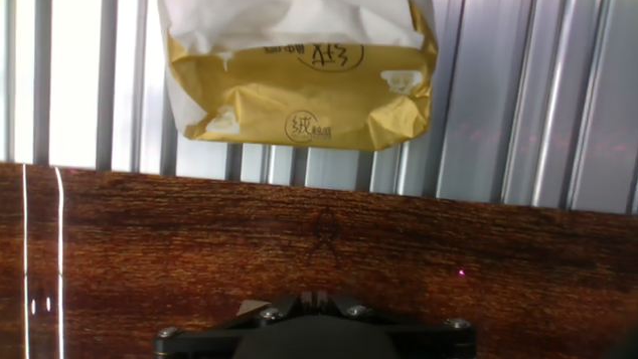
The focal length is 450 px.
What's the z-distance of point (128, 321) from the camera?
~29.4 cm
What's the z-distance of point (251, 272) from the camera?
~28.5 cm
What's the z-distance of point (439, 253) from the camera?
~27.7 cm
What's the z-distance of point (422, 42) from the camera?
~20.3 cm
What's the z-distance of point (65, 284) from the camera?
~29.2 cm
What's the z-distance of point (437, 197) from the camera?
~27.4 cm
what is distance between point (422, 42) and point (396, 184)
~9.5 cm
